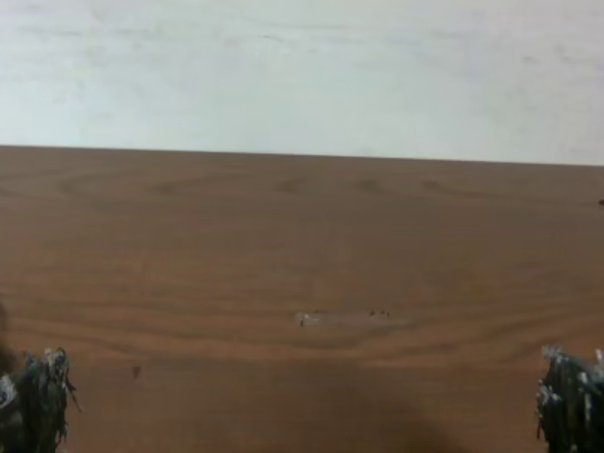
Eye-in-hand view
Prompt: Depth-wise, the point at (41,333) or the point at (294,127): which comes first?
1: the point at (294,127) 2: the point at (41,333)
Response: 2: the point at (41,333)

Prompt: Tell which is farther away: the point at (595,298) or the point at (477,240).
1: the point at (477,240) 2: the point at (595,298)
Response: 1: the point at (477,240)

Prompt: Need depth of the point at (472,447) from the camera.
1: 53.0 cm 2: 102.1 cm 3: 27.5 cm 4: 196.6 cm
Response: 3: 27.5 cm

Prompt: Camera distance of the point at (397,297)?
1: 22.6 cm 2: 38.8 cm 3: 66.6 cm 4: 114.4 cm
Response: 2: 38.8 cm

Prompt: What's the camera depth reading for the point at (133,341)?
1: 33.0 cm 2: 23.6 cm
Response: 1: 33.0 cm

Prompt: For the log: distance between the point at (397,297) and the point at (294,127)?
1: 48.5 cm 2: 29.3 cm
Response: 2: 29.3 cm

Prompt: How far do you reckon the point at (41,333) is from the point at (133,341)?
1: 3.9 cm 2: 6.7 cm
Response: 2: 6.7 cm

